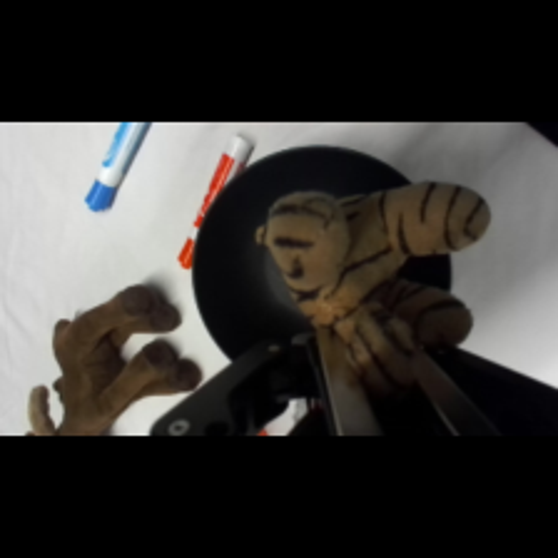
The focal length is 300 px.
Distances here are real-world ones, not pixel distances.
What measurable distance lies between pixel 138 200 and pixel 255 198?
128mm

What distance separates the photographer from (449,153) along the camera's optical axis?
0.740ft

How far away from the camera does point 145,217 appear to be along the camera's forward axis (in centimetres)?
28.2

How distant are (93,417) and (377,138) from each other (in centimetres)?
34.4

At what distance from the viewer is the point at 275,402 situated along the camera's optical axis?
107mm

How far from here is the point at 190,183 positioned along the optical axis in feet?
0.876

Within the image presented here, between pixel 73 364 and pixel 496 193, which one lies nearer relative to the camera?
pixel 496 193

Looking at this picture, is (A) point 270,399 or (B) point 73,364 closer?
(A) point 270,399

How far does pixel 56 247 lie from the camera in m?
0.307

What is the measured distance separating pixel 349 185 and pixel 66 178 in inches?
10.53

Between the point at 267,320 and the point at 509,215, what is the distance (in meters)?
0.204

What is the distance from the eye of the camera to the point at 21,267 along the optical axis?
321 millimetres

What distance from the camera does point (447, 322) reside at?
0.102 m

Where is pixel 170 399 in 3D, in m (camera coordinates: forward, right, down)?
(0.324, -0.118, 0.126)

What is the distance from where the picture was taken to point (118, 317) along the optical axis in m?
0.261

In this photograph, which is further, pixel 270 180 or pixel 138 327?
pixel 138 327

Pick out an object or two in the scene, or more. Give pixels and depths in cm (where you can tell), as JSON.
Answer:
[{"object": "tiger", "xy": [362, 250]}, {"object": "red marker", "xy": [222, 175]}, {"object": "black bowl", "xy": [230, 275], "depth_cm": 24.5}, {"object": "blue marker", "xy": [115, 165], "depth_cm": 26.4}]

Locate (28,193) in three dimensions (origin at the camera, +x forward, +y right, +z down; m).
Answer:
(0.299, -0.250, -0.089)
